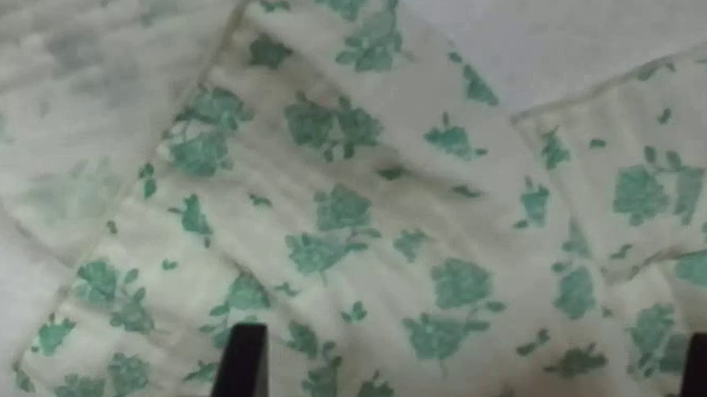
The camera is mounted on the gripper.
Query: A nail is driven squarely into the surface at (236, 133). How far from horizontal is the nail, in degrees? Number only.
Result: 74
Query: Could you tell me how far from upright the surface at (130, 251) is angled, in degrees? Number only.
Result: 85
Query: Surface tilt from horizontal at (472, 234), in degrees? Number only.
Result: 26
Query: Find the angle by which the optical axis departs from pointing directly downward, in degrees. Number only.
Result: 15
